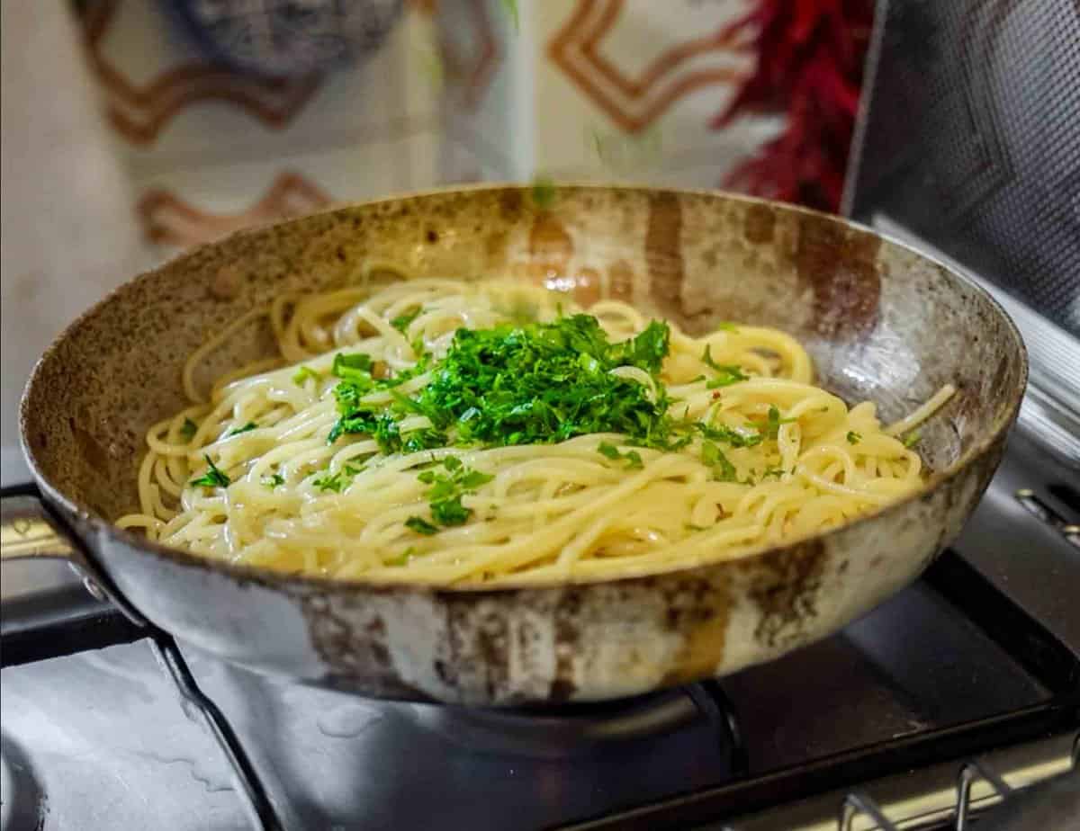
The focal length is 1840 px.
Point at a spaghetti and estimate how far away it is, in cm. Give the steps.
Location: (499, 460)
Edges: (149, 448), (946, 396)
Apparent span = √((946 − 149)² + (448 − 396)²) = 799 px
True span ≈ 26.1 cm
Depth = focal length × true span ÷ apparent span = 1840 × 26.1 ÷ 799 = 60.1 cm
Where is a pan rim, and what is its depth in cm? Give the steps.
Location: (495, 589)
Edges: (26, 460), (1024, 385)
Apparent span = √((1024 − 26)² + (460 − 385)²) = 1001 px
True span ≈ 26.0 cm
Depth = focal length × true span ÷ apparent span = 1840 × 26.0 ÷ 1001 = 47.8 cm
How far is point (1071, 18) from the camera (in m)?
0.615
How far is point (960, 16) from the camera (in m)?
0.668
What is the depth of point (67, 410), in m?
0.582
